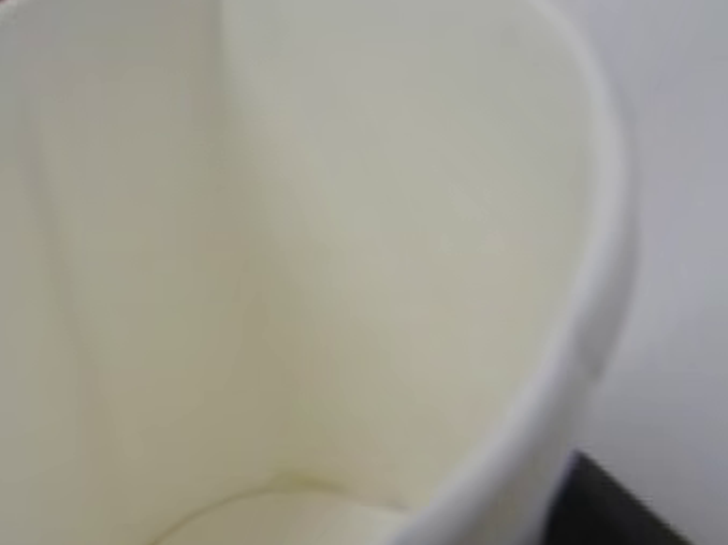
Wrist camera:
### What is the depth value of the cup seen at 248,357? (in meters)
0.145

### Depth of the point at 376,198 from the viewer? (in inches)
4.9

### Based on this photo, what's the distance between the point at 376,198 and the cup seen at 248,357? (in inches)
1.4

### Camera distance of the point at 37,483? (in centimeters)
11.7

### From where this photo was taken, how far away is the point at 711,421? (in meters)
0.202

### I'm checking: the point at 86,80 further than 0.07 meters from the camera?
Yes.

